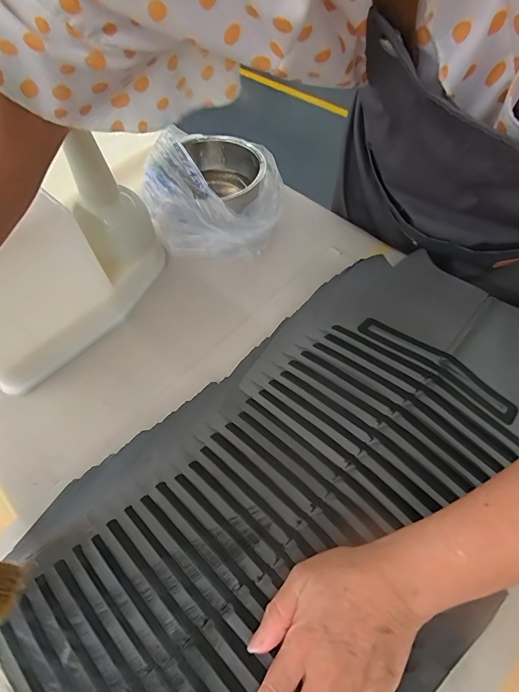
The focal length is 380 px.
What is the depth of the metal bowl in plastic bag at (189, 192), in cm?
52.4
